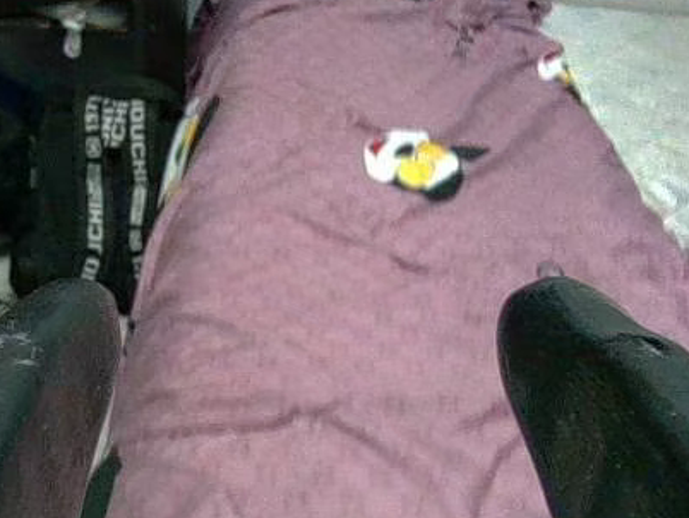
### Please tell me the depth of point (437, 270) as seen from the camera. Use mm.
569 millimetres.

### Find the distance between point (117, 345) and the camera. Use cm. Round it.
10 centimetres.

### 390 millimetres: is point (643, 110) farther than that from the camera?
Yes.

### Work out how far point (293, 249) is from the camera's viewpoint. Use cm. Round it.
57 centimetres.

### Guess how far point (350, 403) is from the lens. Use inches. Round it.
17 inches.

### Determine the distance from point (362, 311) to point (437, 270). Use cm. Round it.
9 centimetres.

